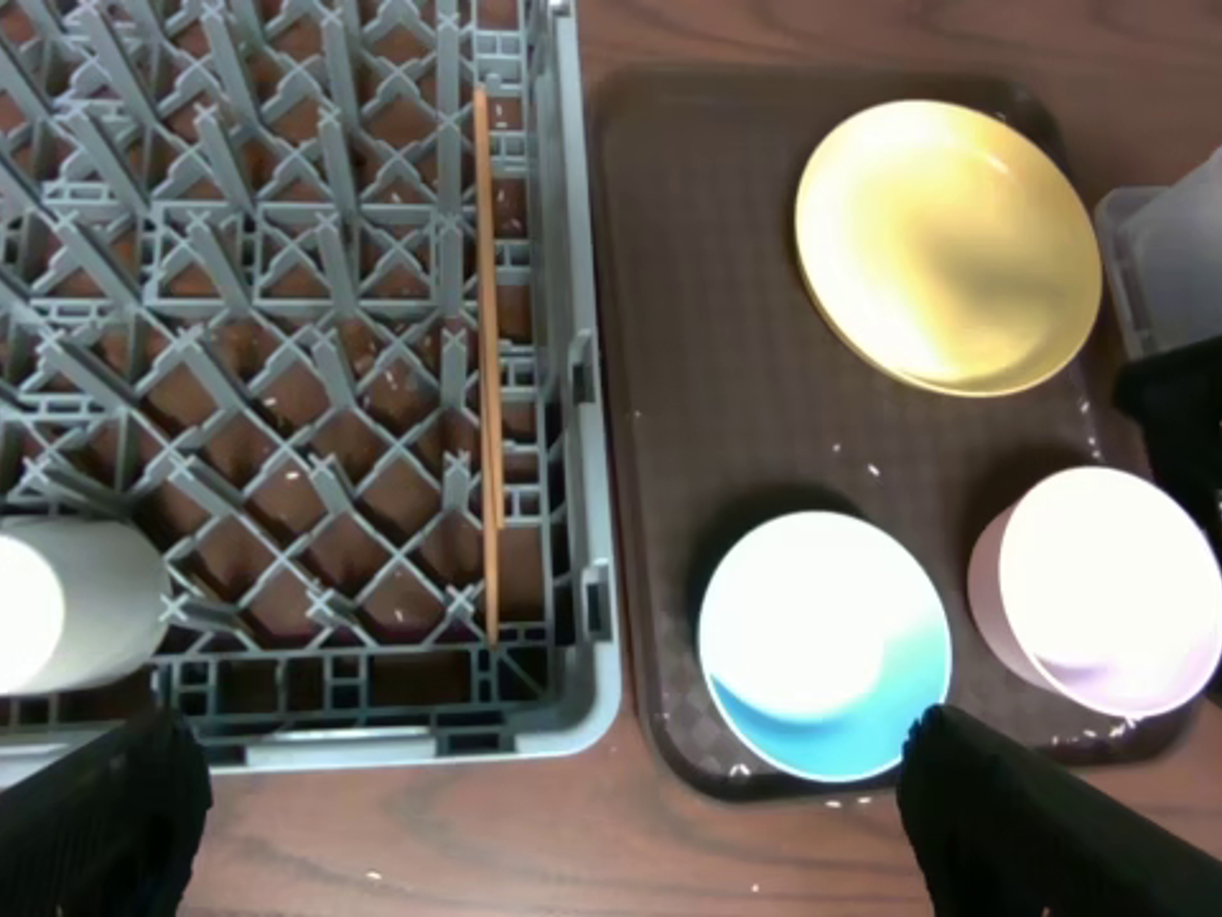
the small white cup at (x=31, y=599) → the yellow plate at (x=948, y=243) length (millimeters) ... 492
the yellow plate est. width (millimeters) ... 185
closer: the yellow plate or the small white cup at (x=31, y=599) ... small white cup
